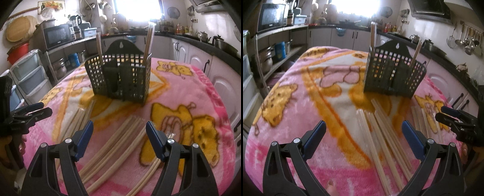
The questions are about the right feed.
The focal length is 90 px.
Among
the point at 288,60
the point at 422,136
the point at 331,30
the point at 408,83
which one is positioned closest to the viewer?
the point at 422,136

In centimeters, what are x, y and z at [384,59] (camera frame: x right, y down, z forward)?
(5.2, -8.9, 21.2)

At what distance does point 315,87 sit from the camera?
0.24 meters

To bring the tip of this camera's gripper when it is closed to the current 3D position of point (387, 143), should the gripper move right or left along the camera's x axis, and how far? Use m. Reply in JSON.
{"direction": "right", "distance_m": 0.049}

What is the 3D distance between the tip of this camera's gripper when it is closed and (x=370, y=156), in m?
0.07

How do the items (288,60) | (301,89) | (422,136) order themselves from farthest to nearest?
(288,60), (301,89), (422,136)

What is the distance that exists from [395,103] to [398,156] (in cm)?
15.3

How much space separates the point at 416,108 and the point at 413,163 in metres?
0.18

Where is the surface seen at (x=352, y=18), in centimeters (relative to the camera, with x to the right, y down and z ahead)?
(-22.9, -169.7, 149.2)

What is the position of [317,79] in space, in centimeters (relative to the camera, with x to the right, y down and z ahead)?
(-14.6, -5.1, 27.1)

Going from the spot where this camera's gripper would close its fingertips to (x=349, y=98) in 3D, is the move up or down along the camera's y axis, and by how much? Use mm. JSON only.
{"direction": "up", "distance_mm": 28}

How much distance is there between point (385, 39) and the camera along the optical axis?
1.21 metres

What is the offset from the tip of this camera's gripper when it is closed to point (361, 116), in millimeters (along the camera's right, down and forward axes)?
(-4, 11, 72)

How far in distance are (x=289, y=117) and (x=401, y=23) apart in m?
2.32

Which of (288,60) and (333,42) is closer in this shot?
(288,60)

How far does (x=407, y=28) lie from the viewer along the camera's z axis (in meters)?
1.33

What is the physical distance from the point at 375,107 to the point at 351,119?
0.07 m

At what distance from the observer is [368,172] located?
11.7 centimetres

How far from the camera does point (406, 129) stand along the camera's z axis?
94 mm

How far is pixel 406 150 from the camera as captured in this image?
0.509ft

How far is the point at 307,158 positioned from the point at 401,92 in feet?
0.95

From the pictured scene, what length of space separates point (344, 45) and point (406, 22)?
138.6 centimetres

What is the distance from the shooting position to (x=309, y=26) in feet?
3.37

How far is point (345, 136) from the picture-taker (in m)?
0.16

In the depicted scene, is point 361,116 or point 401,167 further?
point 361,116

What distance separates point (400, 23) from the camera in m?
1.47

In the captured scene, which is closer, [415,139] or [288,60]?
[415,139]
